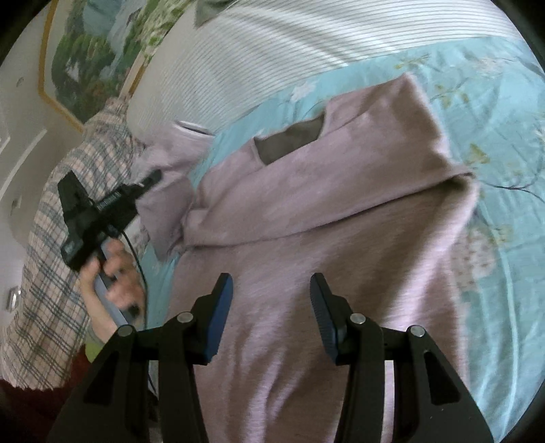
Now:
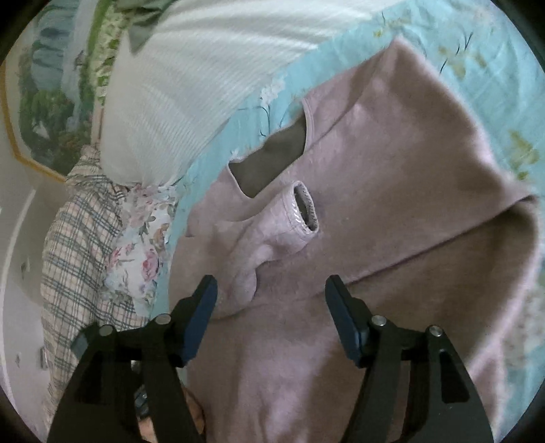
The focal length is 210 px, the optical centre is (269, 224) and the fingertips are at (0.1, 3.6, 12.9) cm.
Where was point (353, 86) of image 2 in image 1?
[366, 100]
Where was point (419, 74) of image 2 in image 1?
[413, 99]
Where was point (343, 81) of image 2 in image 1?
[360, 95]
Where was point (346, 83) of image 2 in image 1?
[362, 97]
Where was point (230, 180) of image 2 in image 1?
[250, 151]
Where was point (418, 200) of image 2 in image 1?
[393, 174]
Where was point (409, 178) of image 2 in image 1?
[391, 162]
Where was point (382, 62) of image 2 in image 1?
[391, 87]
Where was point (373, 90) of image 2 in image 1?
[380, 105]
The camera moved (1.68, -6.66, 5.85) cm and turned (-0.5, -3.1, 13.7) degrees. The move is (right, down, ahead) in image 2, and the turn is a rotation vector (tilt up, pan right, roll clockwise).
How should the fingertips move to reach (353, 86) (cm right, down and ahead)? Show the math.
In image 1: (366, 100)
Lens distortion: too large to triangulate
Depth by eye ≈ 18.5 cm
Right of the camera ≈ 9.5 cm
Down from the camera ≈ -15.6 cm
From the fingertips = (right, down, depth) - fingertips = (9.5, -15.6, 18.5) - (0.1, 3.6, 12.9) = (9.4, -19.2, 5.6) cm
Between the fingers? no
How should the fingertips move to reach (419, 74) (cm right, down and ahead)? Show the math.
In image 1: (413, 99)
Lens distortion: too large to triangulate
Depth by eye ≈ 11.9 cm
Right of the camera ≈ 14.1 cm
Down from the camera ≈ -14.1 cm
From the fingertips = (right, down, depth) - fingertips = (14.1, -14.1, 11.9) - (0.1, 3.6, 12.9) = (14.0, -17.7, -1.0) cm
Between the fingers? no
